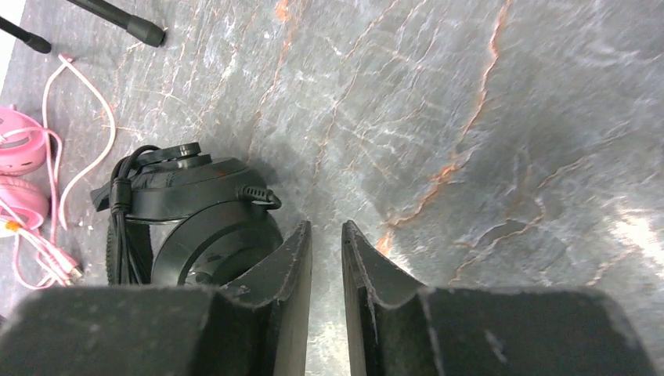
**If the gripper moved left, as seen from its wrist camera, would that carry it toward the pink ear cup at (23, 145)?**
yes

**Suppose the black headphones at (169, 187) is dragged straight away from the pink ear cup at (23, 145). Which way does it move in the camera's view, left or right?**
right

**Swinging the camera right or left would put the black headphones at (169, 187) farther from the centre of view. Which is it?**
right

